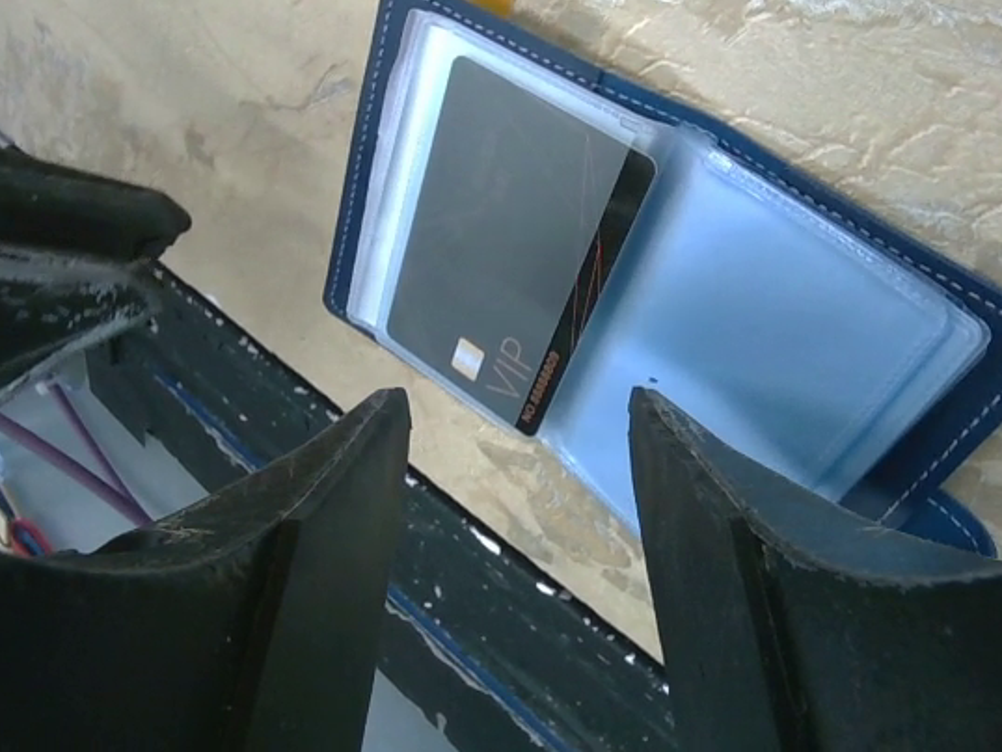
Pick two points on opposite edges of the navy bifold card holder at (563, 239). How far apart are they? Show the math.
Real size ≈ 15.5 cm
Edges: (354, 132), (941, 482)
Size in the image = √((941 - 354)² + (482 - 132)²) = 683 px
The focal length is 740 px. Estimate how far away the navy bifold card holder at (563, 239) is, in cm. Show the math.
Distance = focal length · real size / size in the image = 740 · 15.5 / 683 = 16.8 cm
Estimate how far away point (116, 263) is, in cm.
17.0
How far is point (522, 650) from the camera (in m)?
0.249
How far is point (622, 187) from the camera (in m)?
0.154
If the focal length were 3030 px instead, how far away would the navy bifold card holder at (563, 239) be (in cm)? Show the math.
Distance = focal length · real size / size in the image = 3030 · 15.5 / 683 = 68.8 cm
